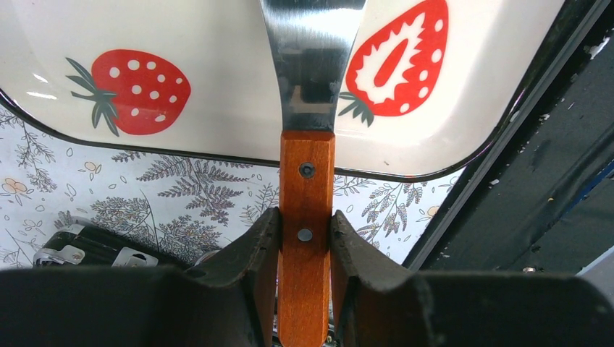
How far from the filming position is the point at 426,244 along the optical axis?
0.248 meters

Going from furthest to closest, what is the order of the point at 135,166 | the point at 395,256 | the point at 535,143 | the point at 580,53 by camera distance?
the point at 395,256, the point at 135,166, the point at 535,143, the point at 580,53

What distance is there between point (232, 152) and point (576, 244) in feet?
0.866

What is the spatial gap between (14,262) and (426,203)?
35.7 centimetres

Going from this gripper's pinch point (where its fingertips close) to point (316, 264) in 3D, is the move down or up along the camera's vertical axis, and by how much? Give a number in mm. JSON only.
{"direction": "down", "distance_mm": 20}

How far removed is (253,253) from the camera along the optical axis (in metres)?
0.091

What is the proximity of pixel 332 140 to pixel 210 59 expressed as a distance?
7.9 cm

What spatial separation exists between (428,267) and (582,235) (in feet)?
0.372

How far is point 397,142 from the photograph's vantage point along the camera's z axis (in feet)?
0.592

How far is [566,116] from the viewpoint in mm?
174

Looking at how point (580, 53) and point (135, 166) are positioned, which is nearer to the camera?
point (580, 53)

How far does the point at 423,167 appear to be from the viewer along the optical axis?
0.179 m

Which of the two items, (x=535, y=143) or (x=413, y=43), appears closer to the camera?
(x=413, y=43)

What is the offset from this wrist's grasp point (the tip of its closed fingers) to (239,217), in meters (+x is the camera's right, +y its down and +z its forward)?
(-0.050, 0.012, 0.085)

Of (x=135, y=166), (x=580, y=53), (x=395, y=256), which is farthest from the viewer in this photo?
(x=395, y=256)

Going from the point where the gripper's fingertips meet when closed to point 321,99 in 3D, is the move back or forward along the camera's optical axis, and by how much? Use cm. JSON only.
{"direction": "back", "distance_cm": 1.9}

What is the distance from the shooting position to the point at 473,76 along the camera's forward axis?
157 mm

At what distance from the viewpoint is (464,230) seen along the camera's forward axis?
0.770 ft

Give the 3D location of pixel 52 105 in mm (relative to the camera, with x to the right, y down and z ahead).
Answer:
(-139, -39, 167)

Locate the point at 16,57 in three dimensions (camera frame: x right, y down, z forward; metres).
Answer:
(-0.147, -0.060, 0.156)

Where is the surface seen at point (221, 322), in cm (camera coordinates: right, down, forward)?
(-1.5, 2.5, 5.4)

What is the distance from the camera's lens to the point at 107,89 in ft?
0.549

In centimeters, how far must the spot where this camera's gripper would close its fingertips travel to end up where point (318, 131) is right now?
4.2

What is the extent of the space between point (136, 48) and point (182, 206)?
0.114 metres

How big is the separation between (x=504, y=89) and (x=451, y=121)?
29mm

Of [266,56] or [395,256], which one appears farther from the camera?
[395,256]

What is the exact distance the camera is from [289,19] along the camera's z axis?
11.8 centimetres
